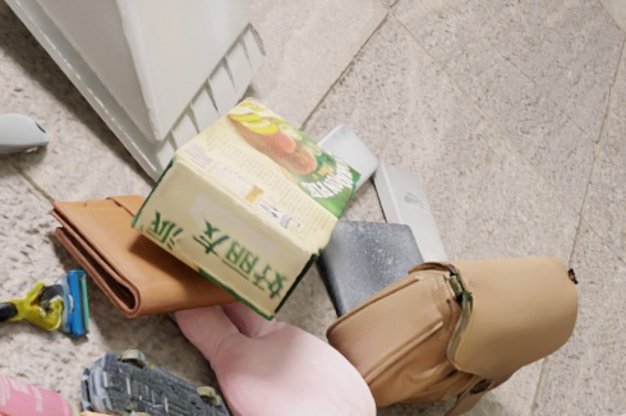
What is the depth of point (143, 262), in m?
0.794
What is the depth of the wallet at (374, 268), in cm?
101.0
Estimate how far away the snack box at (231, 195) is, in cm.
85.0
